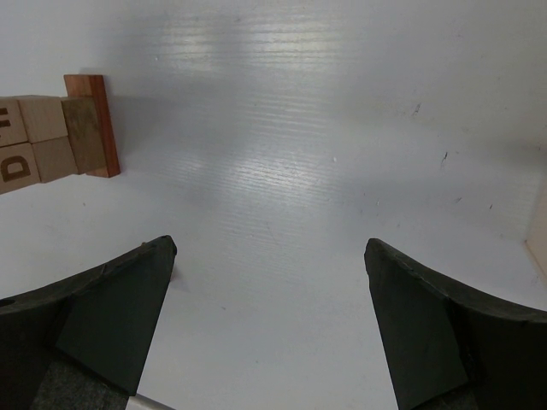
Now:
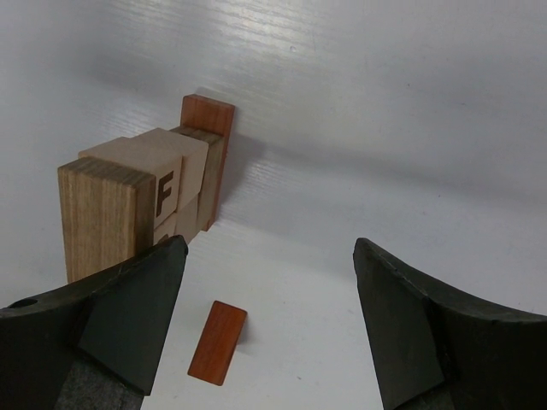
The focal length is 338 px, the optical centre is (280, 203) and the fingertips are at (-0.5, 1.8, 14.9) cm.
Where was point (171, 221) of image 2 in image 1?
[24, 148]
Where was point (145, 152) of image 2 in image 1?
out of view
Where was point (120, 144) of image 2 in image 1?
out of view
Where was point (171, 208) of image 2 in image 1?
[19, 138]
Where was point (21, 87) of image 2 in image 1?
out of view
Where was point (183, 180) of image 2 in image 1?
[26, 118]
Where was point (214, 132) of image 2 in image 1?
[85, 96]
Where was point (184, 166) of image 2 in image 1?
[22, 107]
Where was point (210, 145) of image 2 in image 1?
[65, 100]
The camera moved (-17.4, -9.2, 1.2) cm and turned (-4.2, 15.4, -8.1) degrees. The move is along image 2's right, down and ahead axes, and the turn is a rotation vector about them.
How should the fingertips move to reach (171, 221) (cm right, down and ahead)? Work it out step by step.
In image 1: (24, 148)
Lens distortion: small
With the camera's turn undone = (24, 148) rotated by (4.2, -15.4, 8.1) degrees = (-152, 45)
Parallax in x = -152 − 171 = -323 px
Pixels from centre = -152 − 280 = -432 px
Depth = (focal length × move right − pixels from centre × move ahead) ÷ parallax = (338 × (-17.4) − (-432) × 1.2) ÷ (-323) = (-5881.2 − (-518.4)) ÷ (-323) = -5362.8 ÷ (-323) = 16.6 cm
Right of the camera = (x − centre x) × depth ÷ focal length = (171 − 280) × 16.6 ÷ 338 = -5.4 cm
Down from the camera = (y − centre y) × depth ÷ focal length = (221 − 203) × 16.6 ÷ 338 = 0.9 cm
Offset = (right, down, depth) − fingertips = (-5.4, 0.9, 16.6) − (-0.5, 1.8, 14.9) = (-4.9, -0.9, 1.7) cm
Between the fingers? no
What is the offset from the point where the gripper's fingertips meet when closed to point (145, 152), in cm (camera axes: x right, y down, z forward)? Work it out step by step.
In image 1: out of view, so can't triangulate
Depth by eye ≈ 14.3 cm
Right of the camera = (x − centre x) × depth ÷ focal length = (145 − 280) × 14.3 ÷ 338 = -5.7 cm
Down from the camera = (y − centre y) × depth ÷ focal length = (152 − 203) × 14.3 ÷ 338 = -2.2 cm
Offset = (right, down, depth) − fingertips = (-5.7, -2.2, 14.3) − (-0.5, 1.8, 14.9) = (-5.2, -4.0, -0.6) cm
Between the fingers? no
